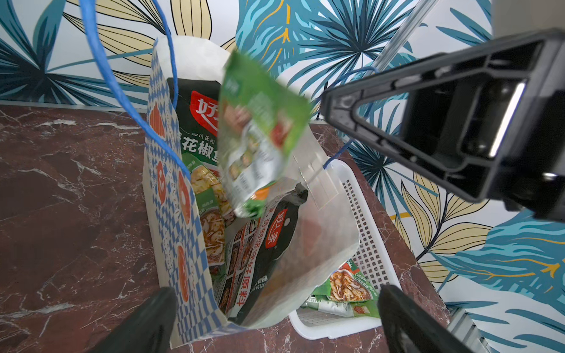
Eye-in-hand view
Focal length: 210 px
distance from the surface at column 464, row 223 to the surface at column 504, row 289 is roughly 171 millimetres
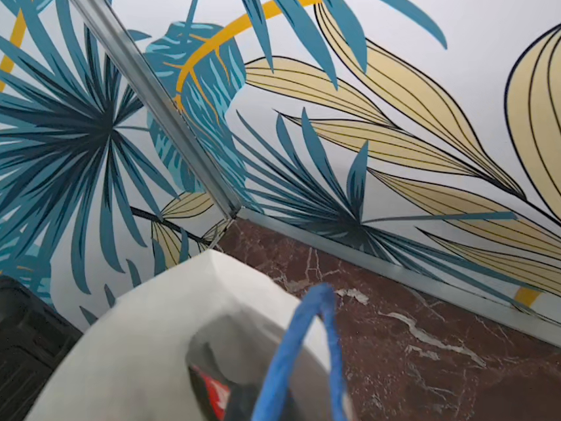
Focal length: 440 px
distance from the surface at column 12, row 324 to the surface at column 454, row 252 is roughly 487 millimetres
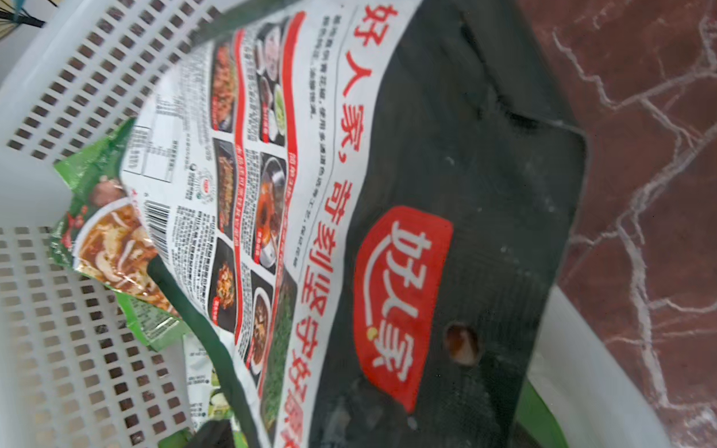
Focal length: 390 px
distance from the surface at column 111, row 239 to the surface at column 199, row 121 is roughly 129 millimetres
